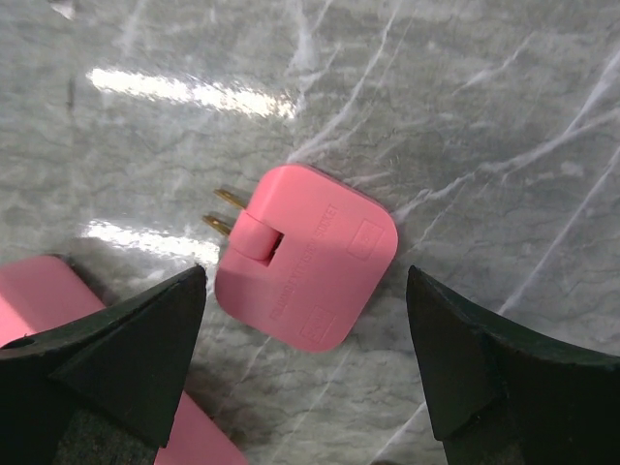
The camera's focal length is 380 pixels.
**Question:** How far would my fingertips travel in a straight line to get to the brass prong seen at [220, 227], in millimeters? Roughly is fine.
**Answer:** 40

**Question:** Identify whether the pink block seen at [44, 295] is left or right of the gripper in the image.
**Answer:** left

